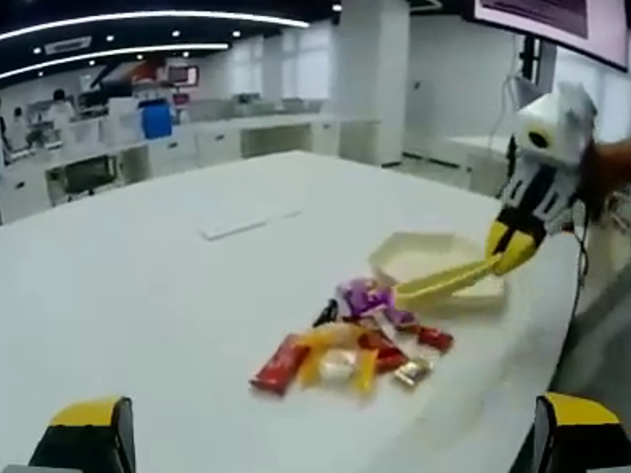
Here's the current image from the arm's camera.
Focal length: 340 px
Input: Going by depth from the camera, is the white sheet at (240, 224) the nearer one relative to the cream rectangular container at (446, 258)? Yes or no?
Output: no
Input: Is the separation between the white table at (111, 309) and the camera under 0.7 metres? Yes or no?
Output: yes
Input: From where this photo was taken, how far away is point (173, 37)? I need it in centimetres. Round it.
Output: 558 centimetres
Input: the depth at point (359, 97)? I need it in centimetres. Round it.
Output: 445 centimetres
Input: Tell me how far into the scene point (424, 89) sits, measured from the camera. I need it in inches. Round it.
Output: 186 inches
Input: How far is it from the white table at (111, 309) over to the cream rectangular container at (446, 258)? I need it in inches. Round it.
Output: 21 inches
